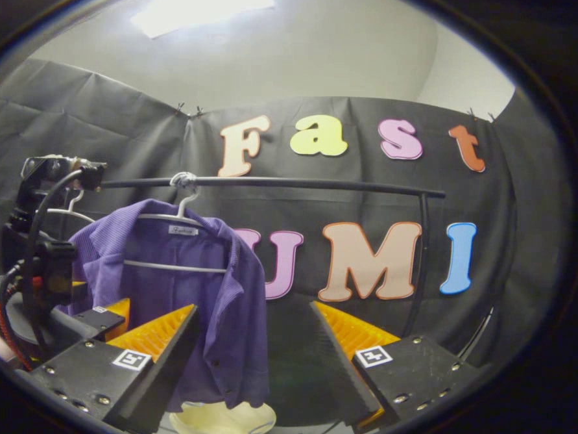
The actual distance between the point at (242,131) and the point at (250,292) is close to 33.4 inches.
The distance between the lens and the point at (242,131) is 36.2 inches.
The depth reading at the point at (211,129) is 38.7 inches.
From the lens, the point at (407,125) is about 29.8 inches away.
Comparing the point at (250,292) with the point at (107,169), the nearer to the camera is the point at (250,292).
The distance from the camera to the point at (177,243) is 12.8 inches.
